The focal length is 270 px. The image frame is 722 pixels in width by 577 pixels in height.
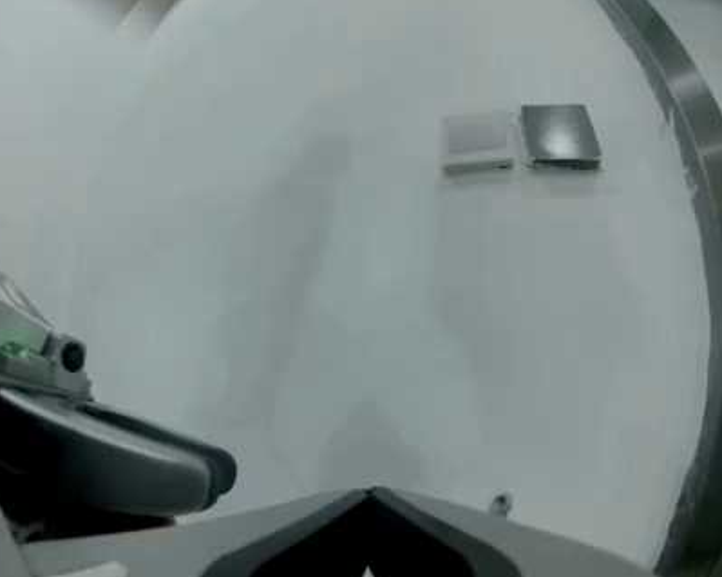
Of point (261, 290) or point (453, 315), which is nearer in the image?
point (453, 315)

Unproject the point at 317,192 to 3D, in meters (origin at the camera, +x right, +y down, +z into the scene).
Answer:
(-0.065, -0.145, 0.416)

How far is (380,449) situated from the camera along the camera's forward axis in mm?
305

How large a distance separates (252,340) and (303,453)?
0.19 m

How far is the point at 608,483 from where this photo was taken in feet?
0.60

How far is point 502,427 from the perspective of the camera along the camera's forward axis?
10.00 inches

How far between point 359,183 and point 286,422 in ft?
1.18

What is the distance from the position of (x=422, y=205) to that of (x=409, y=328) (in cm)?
15.8

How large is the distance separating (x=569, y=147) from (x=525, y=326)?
0.23m

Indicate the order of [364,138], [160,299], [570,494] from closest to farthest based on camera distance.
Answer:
[570,494] < [364,138] < [160,299]

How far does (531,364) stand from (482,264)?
12.6 cm

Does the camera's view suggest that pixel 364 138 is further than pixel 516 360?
Yes

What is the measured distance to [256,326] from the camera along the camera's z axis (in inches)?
16.22

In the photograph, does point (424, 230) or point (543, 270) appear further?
point (424, 230)

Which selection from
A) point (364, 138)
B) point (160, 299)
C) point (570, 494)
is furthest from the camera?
point (160, 299)

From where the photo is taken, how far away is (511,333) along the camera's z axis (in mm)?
274

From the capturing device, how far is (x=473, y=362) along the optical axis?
28.5 cm

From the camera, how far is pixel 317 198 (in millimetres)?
414

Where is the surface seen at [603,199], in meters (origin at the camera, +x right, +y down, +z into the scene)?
(0.274, -0.119, 0.255)

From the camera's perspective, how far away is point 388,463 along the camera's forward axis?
11.71 inches

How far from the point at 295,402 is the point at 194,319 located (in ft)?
0.87

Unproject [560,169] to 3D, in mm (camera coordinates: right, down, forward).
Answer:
(232, -156, 284)

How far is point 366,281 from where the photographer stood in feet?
1.18
